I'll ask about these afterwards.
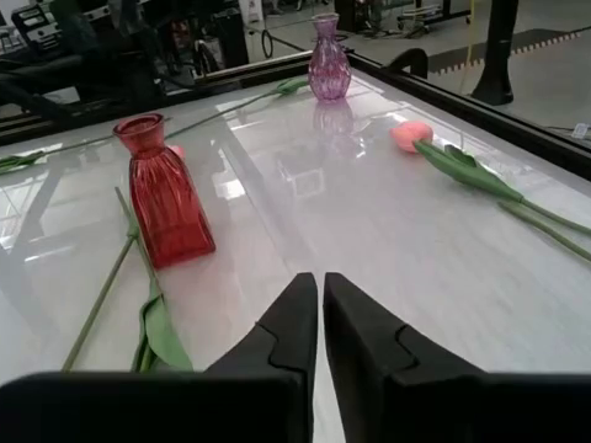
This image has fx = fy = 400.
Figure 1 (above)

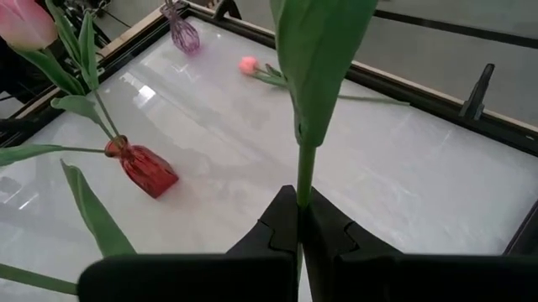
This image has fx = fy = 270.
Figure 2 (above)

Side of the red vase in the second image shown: left.
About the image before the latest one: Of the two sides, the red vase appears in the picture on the left.
